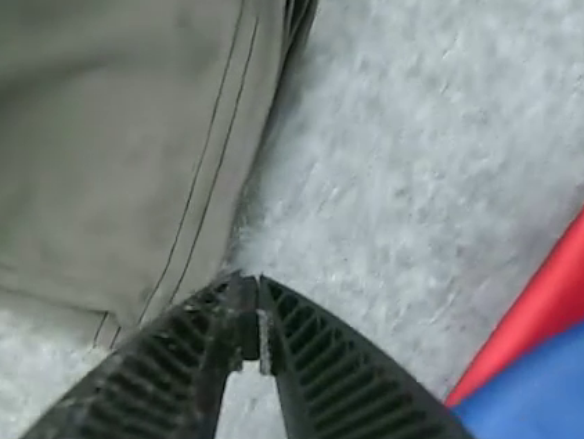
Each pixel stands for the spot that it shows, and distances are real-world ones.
Straight-line distance, the point at [143, 323] to the point at [328, 175]: 3.7 inches.
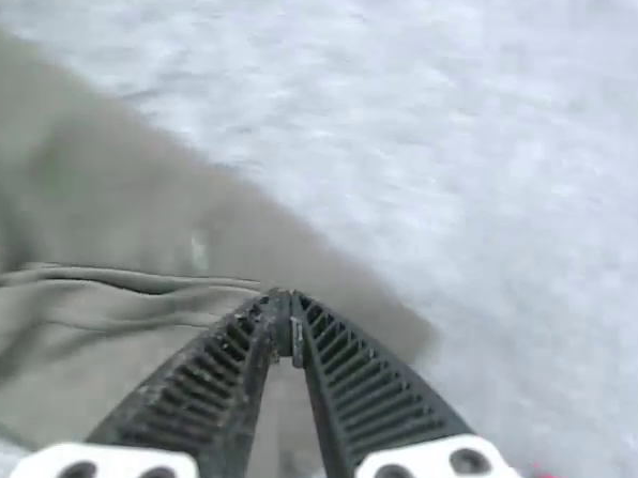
Straight-line distance, the olive shirt at [105, 257] to the point at [409, 259]: 5.0 inches.
